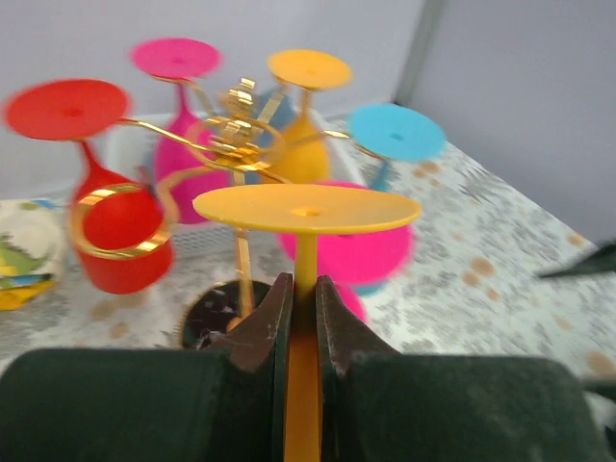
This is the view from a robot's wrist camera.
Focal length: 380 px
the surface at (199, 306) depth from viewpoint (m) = 0.48
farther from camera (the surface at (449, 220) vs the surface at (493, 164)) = surface at (493, 164)
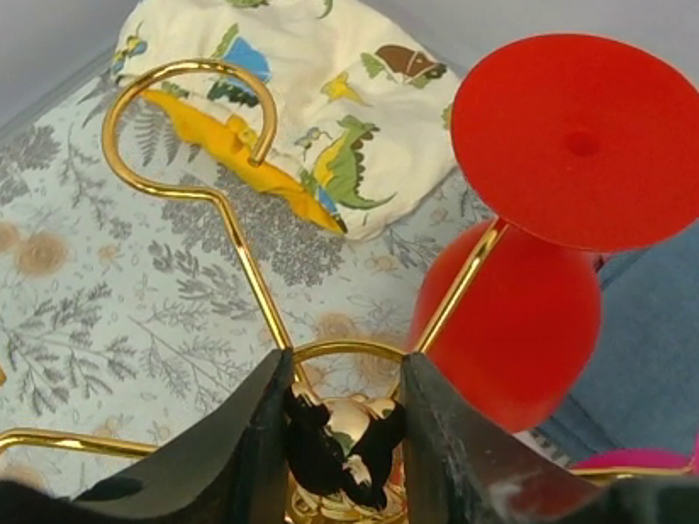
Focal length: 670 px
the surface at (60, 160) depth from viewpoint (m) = 0.56
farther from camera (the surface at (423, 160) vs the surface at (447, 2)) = surface at (447, 2)
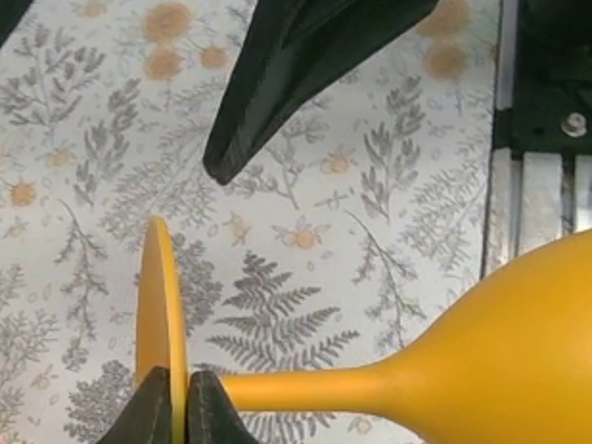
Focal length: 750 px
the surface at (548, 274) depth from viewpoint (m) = 0.16
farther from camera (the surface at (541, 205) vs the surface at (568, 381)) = surface at (541, 205)
